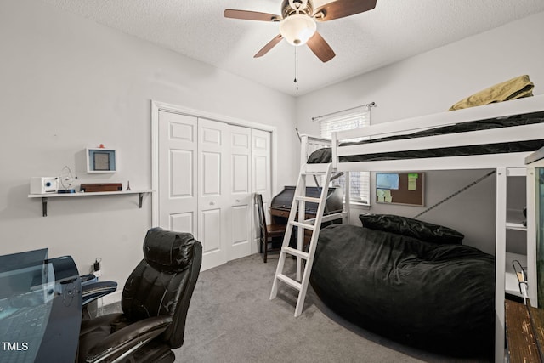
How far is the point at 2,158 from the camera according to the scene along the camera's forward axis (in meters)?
1.83

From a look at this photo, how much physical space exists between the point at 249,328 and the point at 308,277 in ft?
2.20

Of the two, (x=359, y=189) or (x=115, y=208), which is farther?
(x=359, y=189)

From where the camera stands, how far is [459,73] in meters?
2.60

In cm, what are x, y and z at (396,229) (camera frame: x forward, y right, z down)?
(259, 143, 56)

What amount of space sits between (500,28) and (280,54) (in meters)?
2.32

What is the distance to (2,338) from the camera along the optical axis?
909mm

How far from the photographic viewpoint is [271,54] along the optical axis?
112 inches

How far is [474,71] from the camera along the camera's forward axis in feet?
8.20

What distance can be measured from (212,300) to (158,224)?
1079 mm

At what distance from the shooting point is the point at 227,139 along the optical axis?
3377mm

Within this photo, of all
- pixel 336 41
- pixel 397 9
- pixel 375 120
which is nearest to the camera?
pixel 397 9

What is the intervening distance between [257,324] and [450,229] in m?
2.25

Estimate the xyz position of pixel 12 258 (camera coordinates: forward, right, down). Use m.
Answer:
(1.79, -2.06, 0.61)

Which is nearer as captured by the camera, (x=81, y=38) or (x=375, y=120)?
(x=81, y=38)

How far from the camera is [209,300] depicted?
237 cm

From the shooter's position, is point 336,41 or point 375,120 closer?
point 336,41

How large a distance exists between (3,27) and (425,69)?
422 cm

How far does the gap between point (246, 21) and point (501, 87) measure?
7.36ft

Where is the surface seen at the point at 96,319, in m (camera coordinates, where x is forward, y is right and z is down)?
(1.34, -1.04, 0.82)

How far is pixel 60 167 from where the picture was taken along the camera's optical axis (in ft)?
6.79

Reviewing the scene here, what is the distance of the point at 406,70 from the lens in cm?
297

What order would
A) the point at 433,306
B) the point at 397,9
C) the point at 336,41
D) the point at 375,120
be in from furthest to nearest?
the point at 375,120 → the point at 336,41 → the point at 397,9 → the point at 433,306
